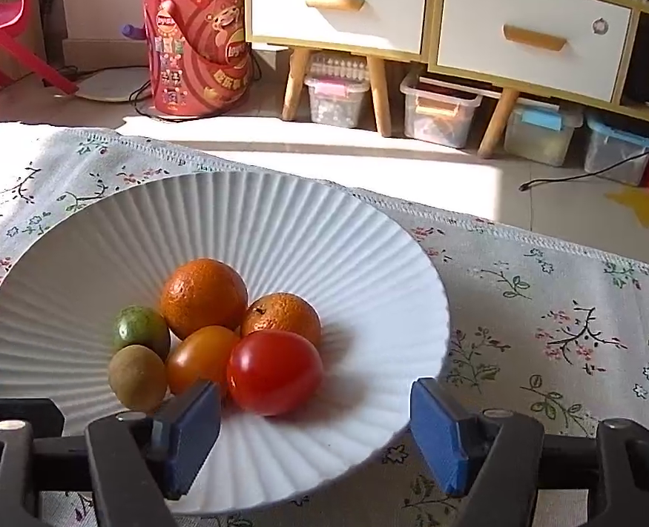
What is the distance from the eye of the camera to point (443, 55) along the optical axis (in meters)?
1.011

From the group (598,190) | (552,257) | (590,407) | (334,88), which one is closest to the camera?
(590,407)

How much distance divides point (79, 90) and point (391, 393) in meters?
1.458

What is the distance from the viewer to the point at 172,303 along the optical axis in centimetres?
24.0

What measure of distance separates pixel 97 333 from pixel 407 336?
0.146m

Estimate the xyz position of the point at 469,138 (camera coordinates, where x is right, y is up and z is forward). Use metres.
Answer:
(0.317, 0.274, 1.161)

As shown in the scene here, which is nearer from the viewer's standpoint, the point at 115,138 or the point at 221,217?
the point at 221,217

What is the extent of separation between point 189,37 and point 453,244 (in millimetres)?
1001

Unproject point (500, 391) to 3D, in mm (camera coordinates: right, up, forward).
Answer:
(86, -63, 257)

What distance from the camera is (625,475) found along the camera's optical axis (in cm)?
6.8

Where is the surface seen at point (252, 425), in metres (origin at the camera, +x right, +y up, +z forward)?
(-0.029, -0.065, 0.215)

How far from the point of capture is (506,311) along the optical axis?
0.994 ft

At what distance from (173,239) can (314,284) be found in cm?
8.4

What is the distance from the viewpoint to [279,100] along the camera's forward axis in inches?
51.14

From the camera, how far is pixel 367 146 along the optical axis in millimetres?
1155

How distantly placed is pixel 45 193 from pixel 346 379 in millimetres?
271

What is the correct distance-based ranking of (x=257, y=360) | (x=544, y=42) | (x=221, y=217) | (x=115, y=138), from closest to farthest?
(x=257, y=360)
(x=221, y=217)
(x=115, y=138)
(x=544, y=42)

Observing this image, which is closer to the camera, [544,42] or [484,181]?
[544,42]

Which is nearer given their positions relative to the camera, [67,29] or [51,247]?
[51,247]

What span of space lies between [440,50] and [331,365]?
3.020ft

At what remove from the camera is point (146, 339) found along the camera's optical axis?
0.230m

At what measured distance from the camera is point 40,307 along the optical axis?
242 mm

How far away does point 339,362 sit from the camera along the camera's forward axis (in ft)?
0.784
